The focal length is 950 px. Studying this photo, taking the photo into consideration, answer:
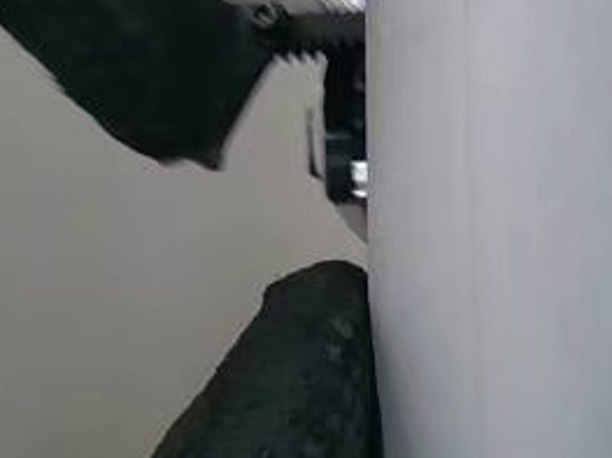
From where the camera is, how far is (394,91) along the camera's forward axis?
89mm

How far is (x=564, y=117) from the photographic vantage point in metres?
0.080

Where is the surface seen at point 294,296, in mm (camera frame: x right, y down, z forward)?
(-1, 6, 86)

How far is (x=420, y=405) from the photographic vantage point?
81 millimetres

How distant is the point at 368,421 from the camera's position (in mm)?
80

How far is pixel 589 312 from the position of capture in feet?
0.248

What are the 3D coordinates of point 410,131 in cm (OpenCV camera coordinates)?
(1.0, -0.9, 8.6)

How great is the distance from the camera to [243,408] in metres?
0.072

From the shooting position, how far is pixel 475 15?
0.275 feet

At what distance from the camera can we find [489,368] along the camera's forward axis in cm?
7.7

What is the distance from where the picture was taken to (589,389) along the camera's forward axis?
7.4 centimetres

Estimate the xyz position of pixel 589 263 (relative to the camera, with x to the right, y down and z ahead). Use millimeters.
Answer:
(24, 3, 77)
